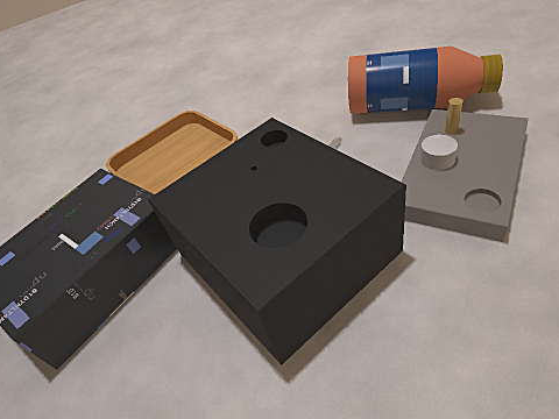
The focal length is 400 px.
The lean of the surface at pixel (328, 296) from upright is 0°.
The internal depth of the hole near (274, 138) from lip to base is 10 mm.
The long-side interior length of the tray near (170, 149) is 99 mm.
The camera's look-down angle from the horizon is 45°.
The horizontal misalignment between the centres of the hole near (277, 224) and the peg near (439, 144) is 138 mm.
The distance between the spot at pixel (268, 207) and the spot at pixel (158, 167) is 183 mm.
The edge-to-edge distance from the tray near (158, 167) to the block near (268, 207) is 54 mm.
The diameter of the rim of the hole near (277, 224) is 32 mm.
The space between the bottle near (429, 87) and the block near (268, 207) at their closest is 85 mm.
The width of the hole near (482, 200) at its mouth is 21 mm.
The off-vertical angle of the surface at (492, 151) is 90°.
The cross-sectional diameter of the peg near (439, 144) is 23 mm.
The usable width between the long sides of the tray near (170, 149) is 86 mm.
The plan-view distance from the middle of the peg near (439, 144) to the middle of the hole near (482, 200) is 47 mm.
